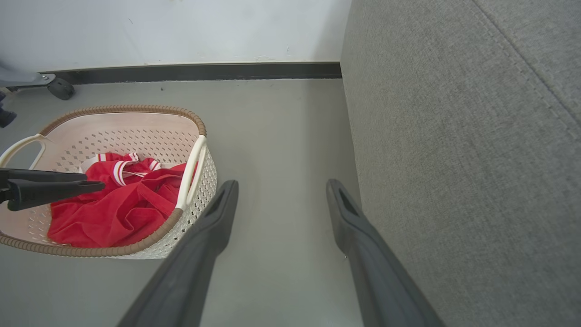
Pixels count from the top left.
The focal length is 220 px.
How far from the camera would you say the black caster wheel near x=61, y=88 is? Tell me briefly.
About 0.575 meters from the camera.

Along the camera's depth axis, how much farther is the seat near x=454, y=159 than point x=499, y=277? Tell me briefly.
Depth difference is 0.029 meters.

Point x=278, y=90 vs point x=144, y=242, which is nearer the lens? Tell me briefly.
I'd say point x=144, y=242.

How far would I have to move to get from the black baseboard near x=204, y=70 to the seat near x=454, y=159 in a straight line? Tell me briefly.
It comes to 0.621 meters.

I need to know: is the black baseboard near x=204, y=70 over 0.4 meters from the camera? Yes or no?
yes

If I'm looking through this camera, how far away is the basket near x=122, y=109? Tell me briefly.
0.356 meters from the camera.

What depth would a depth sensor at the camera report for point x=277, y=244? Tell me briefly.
I'd say 0.390 meters.

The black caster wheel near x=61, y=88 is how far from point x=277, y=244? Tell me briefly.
Best guess: 0.735 meters.

